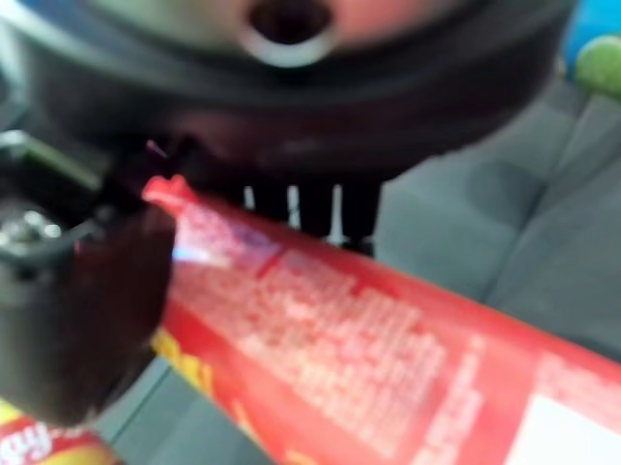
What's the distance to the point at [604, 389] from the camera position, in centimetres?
6.2

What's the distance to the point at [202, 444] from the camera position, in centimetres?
27.2

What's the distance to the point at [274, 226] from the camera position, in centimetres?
9.8

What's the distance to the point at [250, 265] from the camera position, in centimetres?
9.0

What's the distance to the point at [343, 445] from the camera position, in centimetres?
6.6

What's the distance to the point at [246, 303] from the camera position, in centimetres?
8.4

